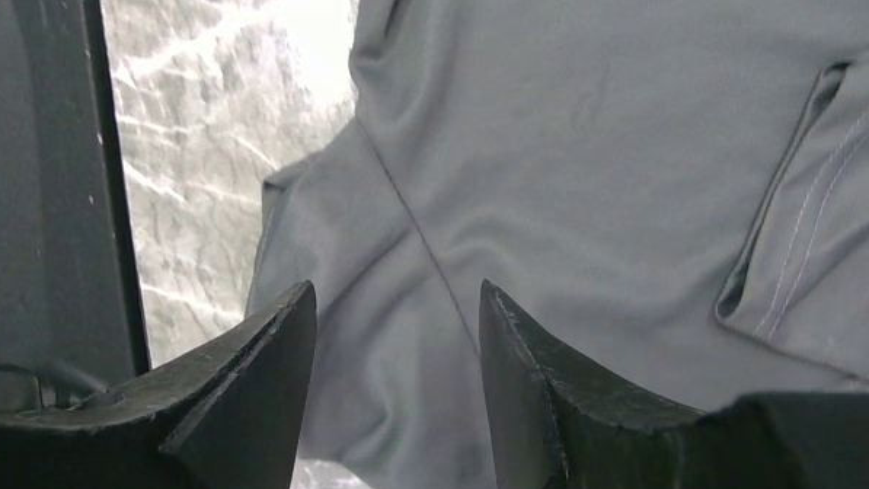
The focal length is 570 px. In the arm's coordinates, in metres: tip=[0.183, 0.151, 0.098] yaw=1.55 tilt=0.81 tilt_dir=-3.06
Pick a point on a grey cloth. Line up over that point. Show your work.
Grey cloth: at (588, 61)
Going straight down, the gripper lands at: (425, 257)
Error right in the picture ≈ 0.063 m
Error up in the picture ≈ 0.077 m
Picture right, in the arm's axes = (cos(yaw), sin(yaw)) = (cos(1.55), sin(1.55)) = (0.021, 1.000)
Picture up, in the arm's axes = (-sin(yaw), cos(yaw)) = (-1.000, 0.021)
Move = error right · picture right + error up · picture up = 0.063 · (0.021, 1.000) + 0.077 · (-1.000, 0.021) = (-0.076, 0.065) m
Goal = tip + move = (0.183, 0.151) + (-0.076, 0.065) = (0.107, 0.216) m
Distance to move = √((-0.076)² + 0.065²) = 0.100 m
Already lined up (within 0.02 m)? 0.100 ≥ 0.02, so no
